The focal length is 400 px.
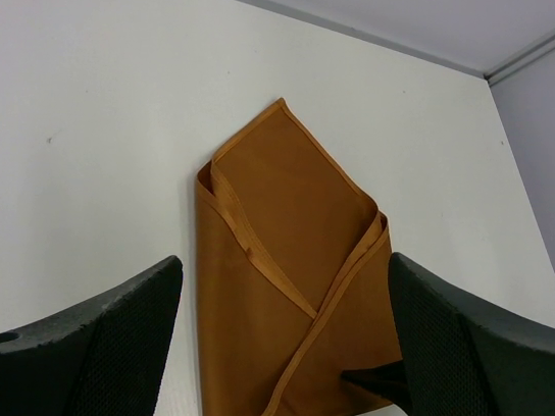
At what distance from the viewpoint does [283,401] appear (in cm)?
34.5

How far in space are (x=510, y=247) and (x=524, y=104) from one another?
33.9 cm

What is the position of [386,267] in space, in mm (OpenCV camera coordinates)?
(129, 71, 473)

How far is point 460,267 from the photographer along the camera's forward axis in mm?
556

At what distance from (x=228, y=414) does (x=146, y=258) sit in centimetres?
14.3

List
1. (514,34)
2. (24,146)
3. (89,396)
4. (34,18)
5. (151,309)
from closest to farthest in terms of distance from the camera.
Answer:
(89,396), (151,309), (24,146), (34,18), (514,34)

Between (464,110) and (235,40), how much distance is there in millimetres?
458

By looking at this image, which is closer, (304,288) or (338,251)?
(304,288)

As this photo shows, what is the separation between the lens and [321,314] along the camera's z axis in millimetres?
404

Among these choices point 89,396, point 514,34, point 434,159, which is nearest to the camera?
point 89,396

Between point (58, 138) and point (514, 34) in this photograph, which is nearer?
point (58, 138)

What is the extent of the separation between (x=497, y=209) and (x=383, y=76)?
29.8 cm

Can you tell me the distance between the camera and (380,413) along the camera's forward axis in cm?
40.4

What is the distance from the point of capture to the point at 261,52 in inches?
18.96

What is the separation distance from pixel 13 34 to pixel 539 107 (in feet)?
2.837

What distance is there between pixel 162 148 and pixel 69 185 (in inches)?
3.44

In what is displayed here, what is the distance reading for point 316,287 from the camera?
0.412 m

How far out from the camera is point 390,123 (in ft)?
1.884

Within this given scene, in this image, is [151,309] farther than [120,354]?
Yes

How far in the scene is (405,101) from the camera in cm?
61.5

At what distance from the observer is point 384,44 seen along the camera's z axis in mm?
647

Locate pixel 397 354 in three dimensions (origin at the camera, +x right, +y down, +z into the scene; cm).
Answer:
(13.3, 16.3, 43.8)

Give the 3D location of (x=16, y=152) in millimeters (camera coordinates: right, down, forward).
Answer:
(-198, -42, 305)
